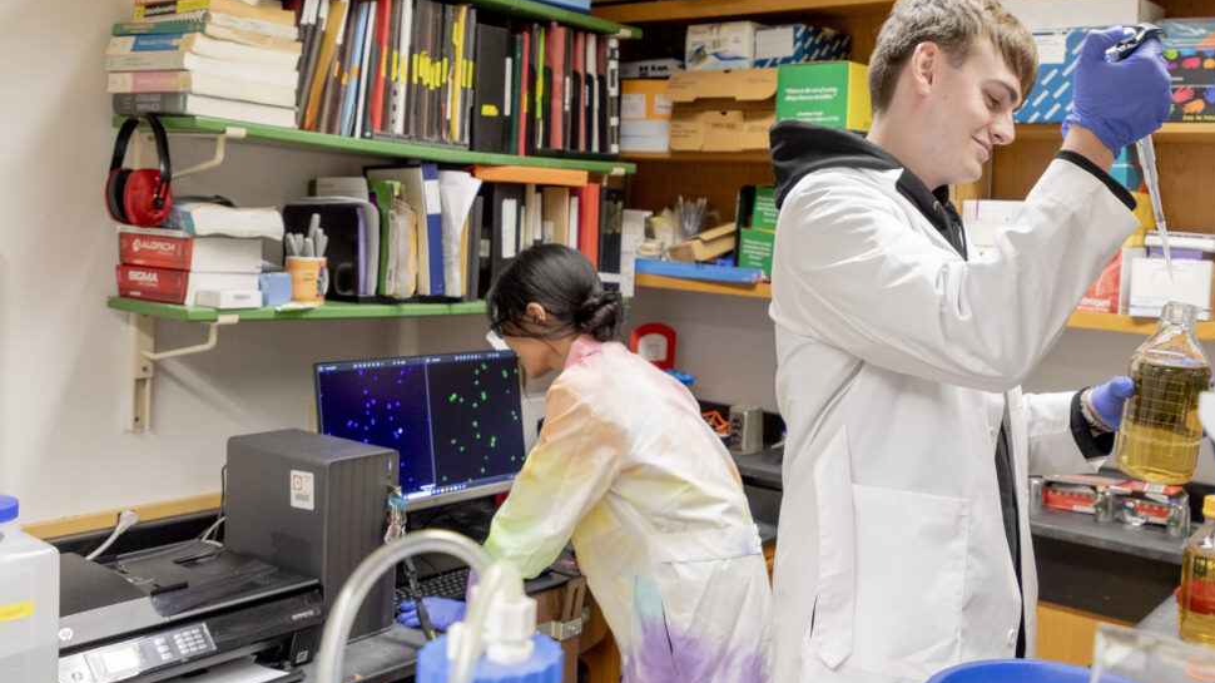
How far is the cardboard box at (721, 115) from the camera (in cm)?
322.1
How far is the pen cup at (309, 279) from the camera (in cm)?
246.7
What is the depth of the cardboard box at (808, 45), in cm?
318.6
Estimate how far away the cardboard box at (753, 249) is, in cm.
322.7
